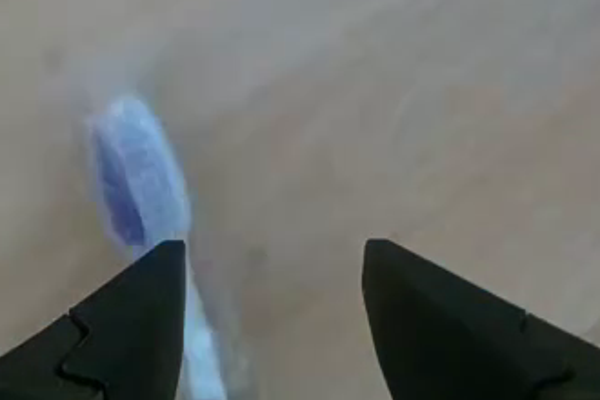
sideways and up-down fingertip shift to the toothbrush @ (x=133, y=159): 28 mm left, 11 mm up.
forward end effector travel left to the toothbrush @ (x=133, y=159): 24 mm.
